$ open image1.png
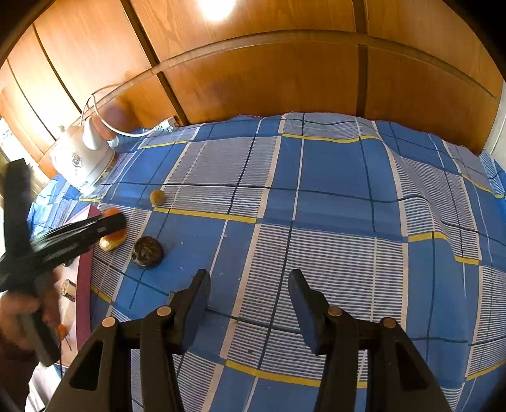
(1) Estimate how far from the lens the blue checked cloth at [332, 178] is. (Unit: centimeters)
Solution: 22.7
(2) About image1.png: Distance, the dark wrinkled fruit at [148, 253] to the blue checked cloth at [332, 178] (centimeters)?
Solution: 24.6
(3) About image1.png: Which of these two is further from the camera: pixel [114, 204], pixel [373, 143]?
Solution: pixel [114, 204]
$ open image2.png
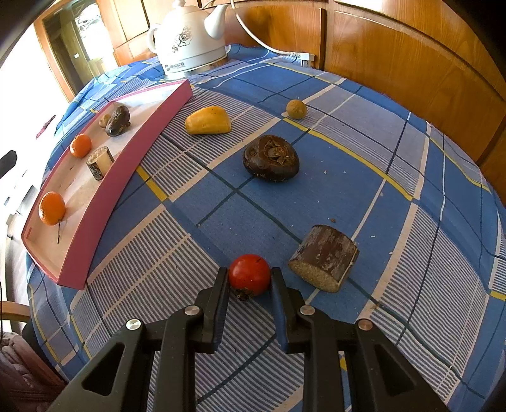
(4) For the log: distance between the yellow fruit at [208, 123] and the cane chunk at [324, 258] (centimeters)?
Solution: 16.2
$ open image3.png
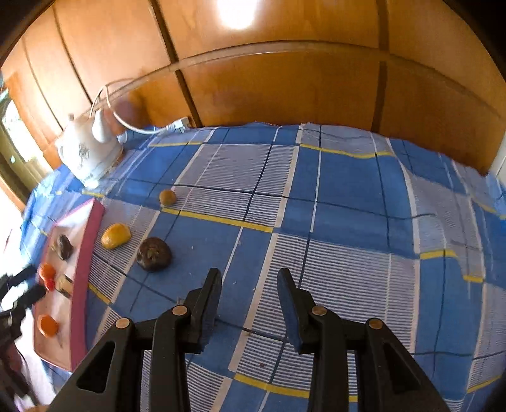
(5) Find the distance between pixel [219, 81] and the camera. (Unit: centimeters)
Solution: 30.6
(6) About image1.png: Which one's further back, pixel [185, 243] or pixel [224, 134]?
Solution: pixel [224, 134]
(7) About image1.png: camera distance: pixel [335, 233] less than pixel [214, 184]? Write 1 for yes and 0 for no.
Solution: 1
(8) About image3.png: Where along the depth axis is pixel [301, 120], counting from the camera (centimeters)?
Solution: 33.3
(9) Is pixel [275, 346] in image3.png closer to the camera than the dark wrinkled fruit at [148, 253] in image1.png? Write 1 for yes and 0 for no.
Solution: 1
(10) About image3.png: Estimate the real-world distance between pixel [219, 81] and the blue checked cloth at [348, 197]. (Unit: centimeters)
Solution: 31.4
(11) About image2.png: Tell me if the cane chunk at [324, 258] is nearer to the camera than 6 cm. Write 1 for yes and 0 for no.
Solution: 0
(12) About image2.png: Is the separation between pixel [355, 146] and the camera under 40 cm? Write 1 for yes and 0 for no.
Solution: 1
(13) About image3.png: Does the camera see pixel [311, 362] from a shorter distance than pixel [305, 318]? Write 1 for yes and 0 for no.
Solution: 0
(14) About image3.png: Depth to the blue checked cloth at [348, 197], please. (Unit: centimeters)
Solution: 21.7
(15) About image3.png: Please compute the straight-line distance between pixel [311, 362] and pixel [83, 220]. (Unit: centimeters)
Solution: 44.8
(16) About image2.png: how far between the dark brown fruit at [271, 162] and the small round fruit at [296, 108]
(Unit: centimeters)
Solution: 9.7
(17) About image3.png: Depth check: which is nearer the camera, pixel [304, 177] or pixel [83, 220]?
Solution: pixel [304, 177]
